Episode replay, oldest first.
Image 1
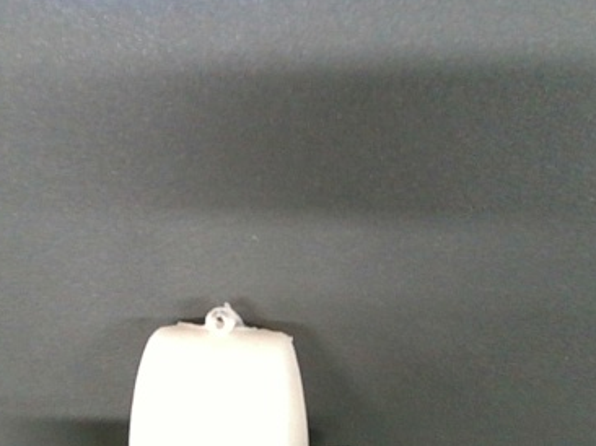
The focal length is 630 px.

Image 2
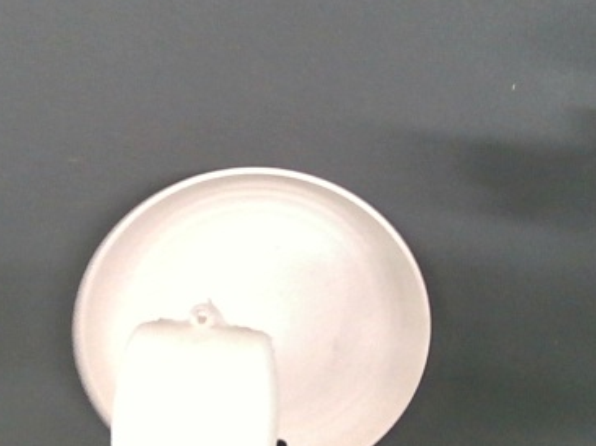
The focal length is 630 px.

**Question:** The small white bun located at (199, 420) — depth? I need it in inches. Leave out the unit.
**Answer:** 4.8

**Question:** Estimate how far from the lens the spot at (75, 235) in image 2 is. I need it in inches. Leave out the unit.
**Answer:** 14.0

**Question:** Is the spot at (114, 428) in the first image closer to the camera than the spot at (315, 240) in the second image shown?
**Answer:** yes

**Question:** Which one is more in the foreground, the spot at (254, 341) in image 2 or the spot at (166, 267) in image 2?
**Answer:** spot at (254, 341) in image 2

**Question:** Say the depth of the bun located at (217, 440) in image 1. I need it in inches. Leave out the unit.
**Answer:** 5.0

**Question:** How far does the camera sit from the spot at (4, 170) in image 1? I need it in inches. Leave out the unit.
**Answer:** 5.3

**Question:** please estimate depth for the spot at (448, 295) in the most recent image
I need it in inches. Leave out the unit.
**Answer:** 15.1

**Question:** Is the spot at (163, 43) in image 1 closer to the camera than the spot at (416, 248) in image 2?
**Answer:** yes

